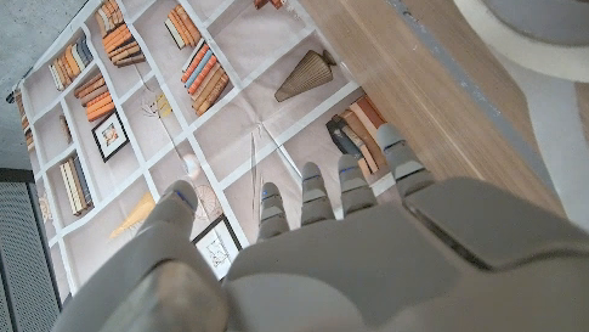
### Out of the masking tape at pixel column 551, row 0 and the surface at column 247, row 146, which one is the farther away? Reply in plain English.
The farther one is the surface at column 247, row 146.

### What depth would a depth sensor at the camera report for the surface at column 115, row 22? Use inches. Reply in plain English.
I'd say 27.7 inches.

### Distance of the surface at column 174, row 52 from the lens? Use inches. Reply in plain English.
It's 25.2 inches away.

### What distance is the surface at column 317, row 136 from the camera at? Use inches. Reply in plain English.
That's 21.1 inches.

### Is the surface at column 436, row 122 further back in the scene than the surface at column 316, row 49?
no

### distance camera the surface at column 168, row 71
Use inches. Reply in plain English.
25.0 inches from the camera.

### What's the straight distance from the surface at column 115, row 22 over to the masking tape at pixel column 551, row 0? Use inches. Reply in plain English.
About 35.6 inches.

